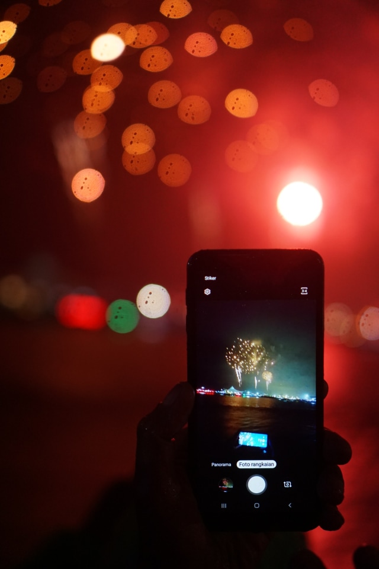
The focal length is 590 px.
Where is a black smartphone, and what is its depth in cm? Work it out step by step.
Location: (255, 386)
Edges: (255, 251), (257, 528)
Size in pixels = √((257 - 255)² + (528 - 251)²) = 277 px
Actual size ≈ 15.7 cm
Distance from the camera = focal length × actual size / size in pixels = 590 × 15.7 / 277 = 33.4 cm
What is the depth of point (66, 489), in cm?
47.0
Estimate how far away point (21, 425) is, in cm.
48.7
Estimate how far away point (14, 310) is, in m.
0.503
